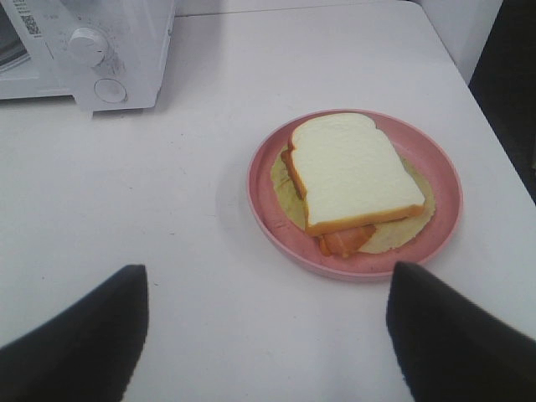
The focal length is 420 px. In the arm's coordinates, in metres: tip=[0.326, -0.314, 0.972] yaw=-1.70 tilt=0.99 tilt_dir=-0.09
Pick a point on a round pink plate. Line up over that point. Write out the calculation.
Round pink plate: at (435, 167)
Spot straight below the gripper: below the image
Error right in the image ≈ 0.168 m
Error up in the image ≈ 0.221 m
Image right, in the arm's axes = (cos(yaw), sin(yaw)) = (cos(-1.70), sin(-1.70)) = (-0.129, -0.992)
Image up, in the arm's axes = (-sin(yaw), cos(yaw)) = (0.992, -0.129)
Move = error right × image right + error up × image up = 0.168 × (-0.129, -0.992) + 0.221 × (0.992, -0.129) = (0.198, -0.195) m
New position = tip + move = (0.326, -0.314) + (0.198, -0.195) = (0.524, -0.509) m
Length of the move = √(0.198² + (-0.195)²) = 0.278 m
Lined up before the move (within 0.02 m)? 0.278 ≥ 0.02, so no
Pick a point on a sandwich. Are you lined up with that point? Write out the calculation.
Sandwich: at (352, 172)
Spot straight below the gripper: below the image
Error right in the image ≈ 0.075 m
Error up in the image ≈ 0.194 m
Image right, in the arm's axes = (cos(yaw), sin(yaw)) = (cos(-1.70), sin(-1.70)) = (-0.129, -0.992)
Image up, in the arm's axes = (-sin(yaw), cos(yaw)) = (0.992, -0.129)
Move = error right × image right + error up × image up = 0.075 × (-0.129, -0.992) + 0.194 × (0.992, -0.129) = (0.183, -0.099) m
New position = tip + move = (0.326, -0.314) + (0.183, -0.099) = (0.509, -0.413) m
Length of the move = √(0.183² + (-0.099)²) = 0.208 m
Lined up (within 0.02 m)? 0.208 ≥ 0.02, so no
